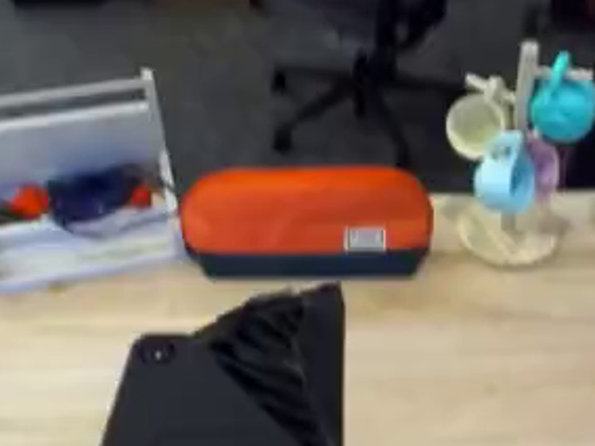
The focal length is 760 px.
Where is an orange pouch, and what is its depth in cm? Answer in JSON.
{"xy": [277, 220], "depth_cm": 69.2}
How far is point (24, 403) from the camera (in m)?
0.620
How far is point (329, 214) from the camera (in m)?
0.690
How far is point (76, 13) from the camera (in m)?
3.178
